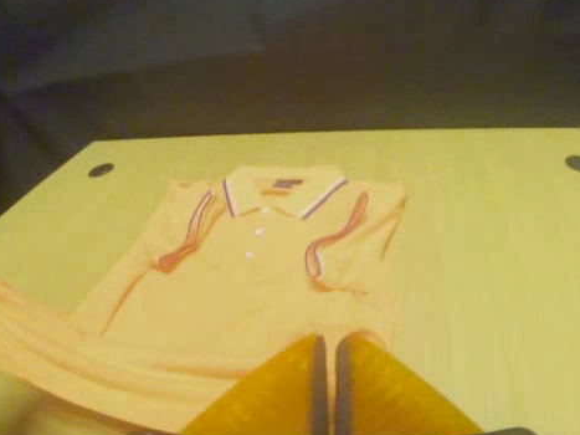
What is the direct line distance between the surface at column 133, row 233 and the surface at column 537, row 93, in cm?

69.4

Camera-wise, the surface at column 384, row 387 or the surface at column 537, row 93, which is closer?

surface at column 384, row 387

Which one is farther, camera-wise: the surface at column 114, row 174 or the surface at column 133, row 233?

surface at column 114, row 174

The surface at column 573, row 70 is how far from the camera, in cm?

51.1

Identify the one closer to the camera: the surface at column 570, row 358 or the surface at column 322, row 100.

surface at column 570, row 358

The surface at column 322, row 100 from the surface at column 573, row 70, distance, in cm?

46.0

